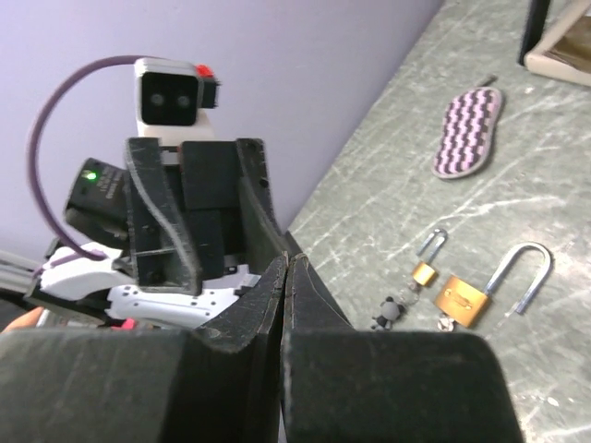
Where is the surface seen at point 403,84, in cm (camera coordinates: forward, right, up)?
(74.1, 20.7, 27.7)

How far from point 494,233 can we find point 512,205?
4.1 centimetres

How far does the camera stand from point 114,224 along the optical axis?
0.304 metres

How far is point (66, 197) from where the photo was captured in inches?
27.35

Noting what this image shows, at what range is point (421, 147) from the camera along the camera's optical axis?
2.049 feet

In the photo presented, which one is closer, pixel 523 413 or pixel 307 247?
pixel 523 413

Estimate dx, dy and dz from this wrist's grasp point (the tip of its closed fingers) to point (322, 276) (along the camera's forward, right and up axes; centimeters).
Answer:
(54.3, 4.4, -8.9)

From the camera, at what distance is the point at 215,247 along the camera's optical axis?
0.256 metres

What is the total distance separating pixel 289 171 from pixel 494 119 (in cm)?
44.0

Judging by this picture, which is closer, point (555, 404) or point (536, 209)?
point (555, 404)

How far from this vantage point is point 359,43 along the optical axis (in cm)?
76.3

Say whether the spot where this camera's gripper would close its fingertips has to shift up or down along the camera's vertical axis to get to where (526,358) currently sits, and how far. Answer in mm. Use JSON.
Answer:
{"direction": "down", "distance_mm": 127}

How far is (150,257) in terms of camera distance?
0.229 meters

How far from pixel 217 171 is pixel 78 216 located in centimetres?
13.1

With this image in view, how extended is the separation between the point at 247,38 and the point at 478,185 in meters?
0.494

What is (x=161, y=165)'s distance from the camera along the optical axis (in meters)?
0.230

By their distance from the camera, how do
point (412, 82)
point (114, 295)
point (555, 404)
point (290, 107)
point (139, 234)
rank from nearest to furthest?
point (139, 234)
point (555, 404)
point (114, 295)
point (412, 82)
point (290, 107)

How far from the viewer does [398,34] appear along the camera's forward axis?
2.564ft

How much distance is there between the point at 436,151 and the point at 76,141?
2.097 ft

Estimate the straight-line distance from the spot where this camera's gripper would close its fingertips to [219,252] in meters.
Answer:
0.120

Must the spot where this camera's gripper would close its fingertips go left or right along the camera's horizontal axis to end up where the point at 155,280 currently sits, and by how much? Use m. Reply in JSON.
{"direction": "left", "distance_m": 0.087}

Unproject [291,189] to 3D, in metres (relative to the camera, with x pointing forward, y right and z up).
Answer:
(0.856, -0.025, 0.070)

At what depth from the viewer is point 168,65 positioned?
254 mm

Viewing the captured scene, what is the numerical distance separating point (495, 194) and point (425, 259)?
0.424ft

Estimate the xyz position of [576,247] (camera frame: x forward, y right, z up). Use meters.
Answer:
(0.382, 0.292, -0.030)

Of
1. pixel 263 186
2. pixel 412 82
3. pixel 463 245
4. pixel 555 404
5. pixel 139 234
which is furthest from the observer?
pixel 412 82

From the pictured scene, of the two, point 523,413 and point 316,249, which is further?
point 316,249
